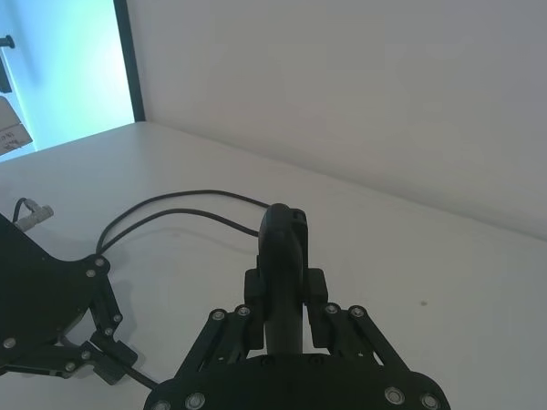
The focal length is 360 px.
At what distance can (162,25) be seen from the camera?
0.645 meters

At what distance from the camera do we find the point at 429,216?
478mm

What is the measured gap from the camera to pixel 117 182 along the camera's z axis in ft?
1.733

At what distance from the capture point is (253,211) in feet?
1.558

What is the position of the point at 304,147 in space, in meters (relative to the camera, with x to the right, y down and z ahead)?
(0.052, -0.096, 0.592)

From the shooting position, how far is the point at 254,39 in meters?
0.554

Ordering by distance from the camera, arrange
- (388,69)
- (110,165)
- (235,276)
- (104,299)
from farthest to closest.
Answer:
(110,165) > (388,69) > (235,276) > (104,299)

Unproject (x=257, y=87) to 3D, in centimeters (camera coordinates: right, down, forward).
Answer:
(-2.6, -19.4, 59.3)

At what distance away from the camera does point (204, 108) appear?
681 millimetres

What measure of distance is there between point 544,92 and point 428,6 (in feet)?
0.519

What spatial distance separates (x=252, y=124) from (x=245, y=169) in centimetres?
10.8

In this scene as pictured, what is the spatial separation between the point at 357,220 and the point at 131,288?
28.2 cm

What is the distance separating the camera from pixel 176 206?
48.4cm

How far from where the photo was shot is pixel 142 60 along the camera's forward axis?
0.718m

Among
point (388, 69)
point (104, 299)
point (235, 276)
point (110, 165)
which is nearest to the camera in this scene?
point (104, 299)

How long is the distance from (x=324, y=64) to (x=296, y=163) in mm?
170

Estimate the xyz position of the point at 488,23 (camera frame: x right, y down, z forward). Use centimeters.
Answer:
(23.1, -19.6, 38.4)

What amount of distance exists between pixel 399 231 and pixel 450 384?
19.7 cm

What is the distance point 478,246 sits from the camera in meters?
0.429

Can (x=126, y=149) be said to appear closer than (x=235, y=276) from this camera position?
No

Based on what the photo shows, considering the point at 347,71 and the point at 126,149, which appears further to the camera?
the point at 126,149

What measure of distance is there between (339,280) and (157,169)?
1.119ft
